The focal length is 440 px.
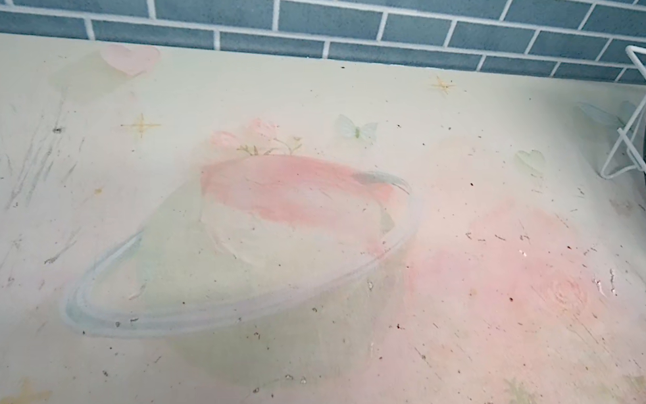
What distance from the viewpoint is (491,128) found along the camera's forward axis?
0.48m

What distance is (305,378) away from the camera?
28.4 cm

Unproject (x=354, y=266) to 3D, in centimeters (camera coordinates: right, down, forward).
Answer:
(2.6, 4.7, 34.2)

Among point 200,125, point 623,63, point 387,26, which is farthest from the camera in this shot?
point 623,63

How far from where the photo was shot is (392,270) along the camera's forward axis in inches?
13.57

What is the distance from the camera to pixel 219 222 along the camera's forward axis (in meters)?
0.35

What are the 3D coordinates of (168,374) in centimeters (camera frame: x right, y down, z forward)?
(-9.0, 9.6, 27.6)

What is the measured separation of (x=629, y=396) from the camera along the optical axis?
11.93 inches

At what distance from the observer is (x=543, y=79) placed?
0.57 metres

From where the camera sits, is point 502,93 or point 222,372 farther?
point 502,93

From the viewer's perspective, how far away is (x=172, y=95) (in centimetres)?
43.4

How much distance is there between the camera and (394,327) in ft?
1.03

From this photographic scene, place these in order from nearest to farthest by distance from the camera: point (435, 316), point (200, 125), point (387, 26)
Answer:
point (435, 316), point (200, 125), point (387, 26)

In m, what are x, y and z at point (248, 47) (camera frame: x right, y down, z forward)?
(-0.083, -0.165, 0.525)

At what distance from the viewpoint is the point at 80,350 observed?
0.28 meters

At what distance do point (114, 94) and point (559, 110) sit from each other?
0.50m

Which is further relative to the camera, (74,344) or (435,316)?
(435,316)

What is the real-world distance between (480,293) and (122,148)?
1.024 feet

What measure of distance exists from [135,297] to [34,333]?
5.5cm

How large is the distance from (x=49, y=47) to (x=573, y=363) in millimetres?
526

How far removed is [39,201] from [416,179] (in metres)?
0.30

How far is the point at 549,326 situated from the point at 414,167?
0.583 feet

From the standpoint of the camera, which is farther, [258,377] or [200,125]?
[200,125]
